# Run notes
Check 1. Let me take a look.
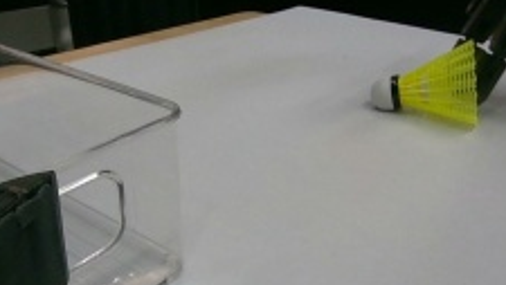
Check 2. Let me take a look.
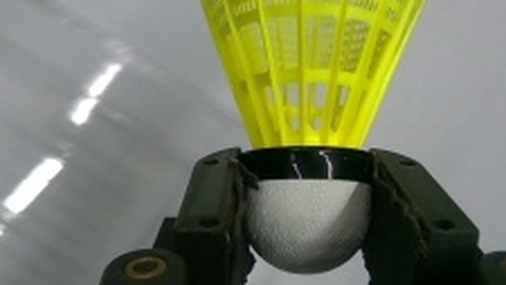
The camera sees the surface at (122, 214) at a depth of 24 centimetres.
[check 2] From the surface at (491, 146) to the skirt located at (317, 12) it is 22 centimetres.
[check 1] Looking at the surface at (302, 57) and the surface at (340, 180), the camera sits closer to the surface at (340, 180).
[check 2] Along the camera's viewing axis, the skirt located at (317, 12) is 10 centimetres out.
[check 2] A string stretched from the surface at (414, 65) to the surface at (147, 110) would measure 16 centimetres.
